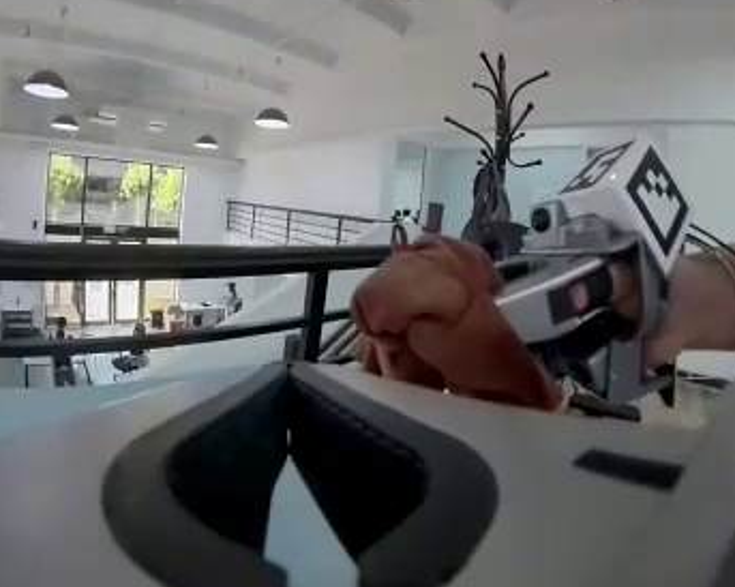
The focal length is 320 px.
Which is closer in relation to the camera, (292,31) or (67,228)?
(292,31)

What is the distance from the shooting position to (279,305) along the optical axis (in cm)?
276.8

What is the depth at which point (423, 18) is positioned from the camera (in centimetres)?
340.9

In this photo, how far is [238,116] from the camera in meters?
6.195

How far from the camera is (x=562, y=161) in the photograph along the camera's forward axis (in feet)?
14.382

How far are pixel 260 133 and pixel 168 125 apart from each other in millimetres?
2084

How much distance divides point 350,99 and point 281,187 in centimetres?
229.3

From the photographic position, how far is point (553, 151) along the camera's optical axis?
14.447 feet

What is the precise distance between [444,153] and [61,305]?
8982 mm

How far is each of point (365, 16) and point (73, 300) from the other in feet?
27.453

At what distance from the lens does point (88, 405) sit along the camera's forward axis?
46.5 centimetres

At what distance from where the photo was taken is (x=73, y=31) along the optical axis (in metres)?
2.335

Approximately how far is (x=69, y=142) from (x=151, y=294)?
13.138 ft

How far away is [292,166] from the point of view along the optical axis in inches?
226.30

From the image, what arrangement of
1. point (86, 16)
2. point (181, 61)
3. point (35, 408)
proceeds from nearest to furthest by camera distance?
point (35, 408) < point (86, 16) < point (181, 61)

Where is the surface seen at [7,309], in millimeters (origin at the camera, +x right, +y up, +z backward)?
(-7624, -972, -4455)

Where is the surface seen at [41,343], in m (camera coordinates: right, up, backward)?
(-0.679, -0.162, -0.491)

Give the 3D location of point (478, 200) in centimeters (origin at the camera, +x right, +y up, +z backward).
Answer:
(39.3, 30.3, -110.0)

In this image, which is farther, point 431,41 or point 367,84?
point 367,84

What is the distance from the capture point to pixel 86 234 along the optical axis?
5441 millimetres

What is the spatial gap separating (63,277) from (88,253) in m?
0.076

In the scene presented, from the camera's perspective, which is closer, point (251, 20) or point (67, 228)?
point (251, 20)

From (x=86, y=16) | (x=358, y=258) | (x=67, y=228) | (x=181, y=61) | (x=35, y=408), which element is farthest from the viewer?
(x=67, y=228)
